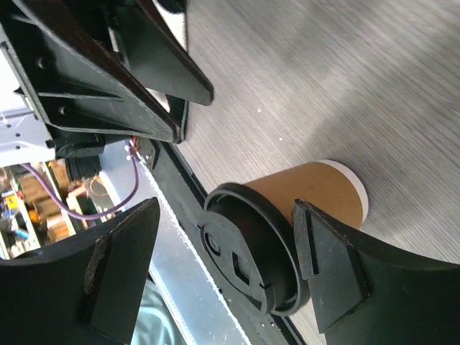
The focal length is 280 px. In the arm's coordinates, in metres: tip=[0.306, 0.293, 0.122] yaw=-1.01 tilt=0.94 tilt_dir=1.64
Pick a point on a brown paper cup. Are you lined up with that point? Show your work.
Brown paper cup: at (325, 183)
Going straight down, the gripper lands at: (257, 191)
Error right in the picture ≈ 0.012 m
Error up in the picture ≈ -0.007 m, ignoring height (the point only appears above the landing spot because of the viewpoint)
Picture right, in the arm's axes = (cos(yaw), sin(yaw)) = (cos(-1.01), sin(-1.01)) = (0.532, -0.847)
Picture up, in the arm's axes = (-sin(yaw), cos(yaw)) = (0.847, 0.532)
Move = error right × picture right + error up × picture up = 0.012 × (0.532, -0.847) + (-0.007) × (0.847, 0.532) = (0.000, -0.014) m
New position = tip + move = (0.306, 0.293) + (0.000, -0.014) = (0.306, 0.279) m
Distance to move = √(0.000² + (-0.014)²) = 0.014 m
Lined up (within 0.02 m)? 0.014 < 0.02, so yes
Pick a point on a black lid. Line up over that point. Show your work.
Black lid: at (246, 235)
Going straight down, the gripper lands at: (257, 191)
Error right in the picture ≈ 0.013 m, ignoring height (the point only appears left of the landing spot because of the viewpoint)
Error up in the picture ≈ -0.014 m
Picture right, in the arm's axes = (cos(yaw), sin(yaw)) = (cos(-1.01), sin(-1.01)) = (0.532, -0.847)
Picture up, in the arm's axes = (-sin(yaw), cos(yaw)) = (0.847, 0.532)
Move = error right × picture right + error up × picture up = 0.013 × (0.532, -0.847) + (-0.014) × (0.847, 0.532) = (-0.005, -0.018) m
New position = tip + move = (0.306, 0.293) + (-0.005, -0.018) = (0.301, 0.275) m
Distance to move = √((-0.005)² + (-0.018)²) = 0.019 m
Lined up to begin with (within 0.02 m)? 0.019 < 0.02, so yes
